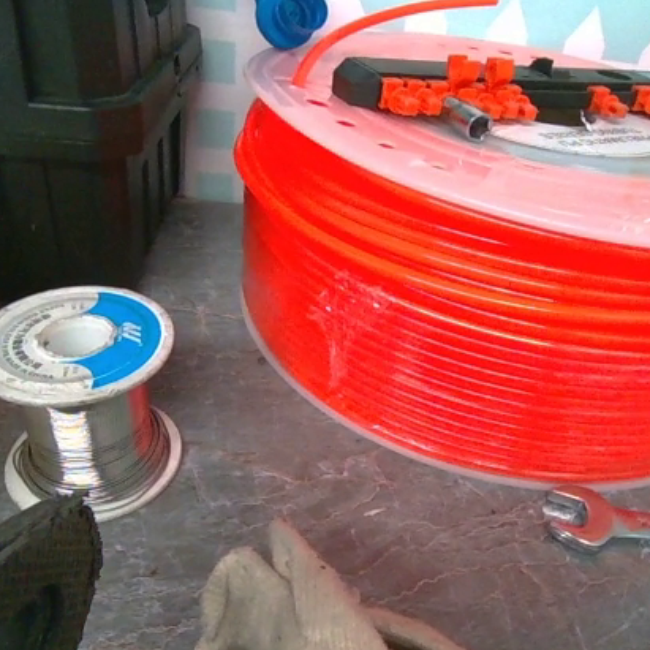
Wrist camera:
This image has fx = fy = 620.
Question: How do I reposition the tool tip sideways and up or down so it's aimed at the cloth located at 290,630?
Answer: left by 1.9 cm, down by 6.1 cm

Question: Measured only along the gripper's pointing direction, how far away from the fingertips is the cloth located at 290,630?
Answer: 2.5 cm

